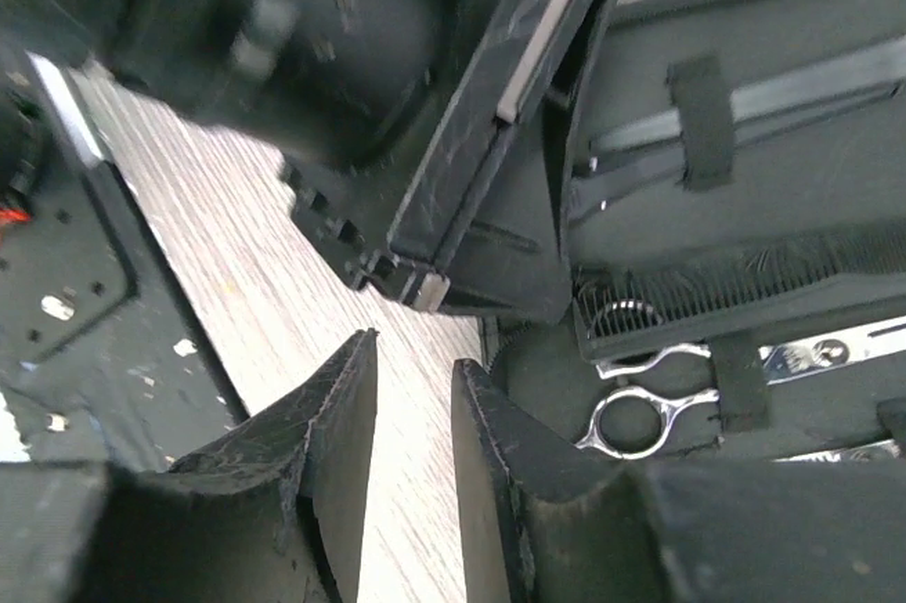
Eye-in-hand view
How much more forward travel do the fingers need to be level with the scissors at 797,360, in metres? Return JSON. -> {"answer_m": 0.032}
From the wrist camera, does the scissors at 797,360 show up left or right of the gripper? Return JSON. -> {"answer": "right"}
